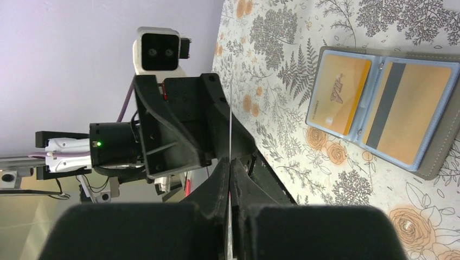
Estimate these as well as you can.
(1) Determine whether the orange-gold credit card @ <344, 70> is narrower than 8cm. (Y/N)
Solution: Y.
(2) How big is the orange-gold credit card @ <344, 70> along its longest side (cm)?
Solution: 8.6
